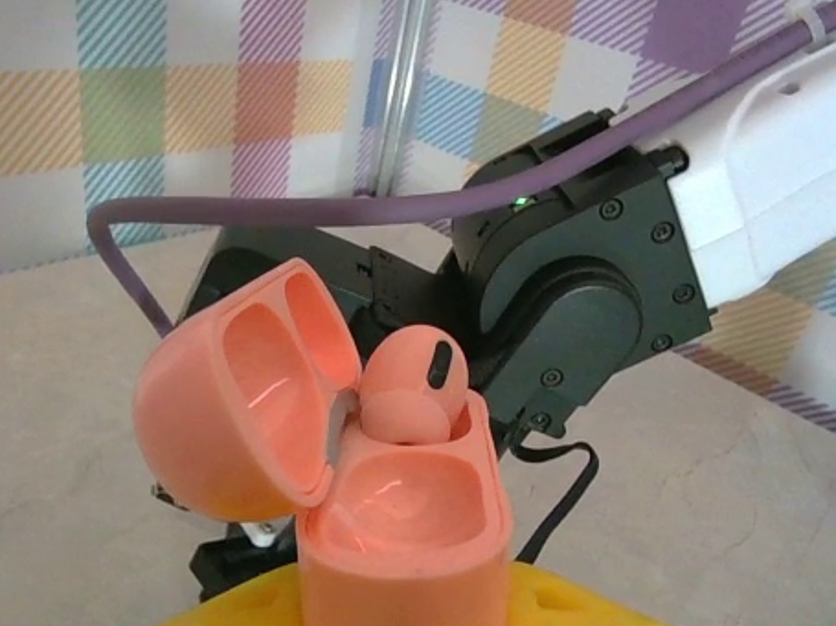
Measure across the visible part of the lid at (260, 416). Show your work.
Physical size ≈ 2.1 cm
Edges: (201, 313), (311, 505)
Apparent size = √((311 - 201)² + (505 - 313)²) = 221 px
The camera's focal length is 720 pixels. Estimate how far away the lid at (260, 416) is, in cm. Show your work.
Depth = focal length · physical size / apparent size = 720 · 2.1 / 221 = 6.8 cm
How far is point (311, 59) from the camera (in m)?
0.825
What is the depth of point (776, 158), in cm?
19.6
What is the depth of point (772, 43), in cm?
20.9
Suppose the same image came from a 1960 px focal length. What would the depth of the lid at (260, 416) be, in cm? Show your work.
Depth = focal length · physical size / apparent size = 1960 · 2.1 / 221 = 18.6 cm
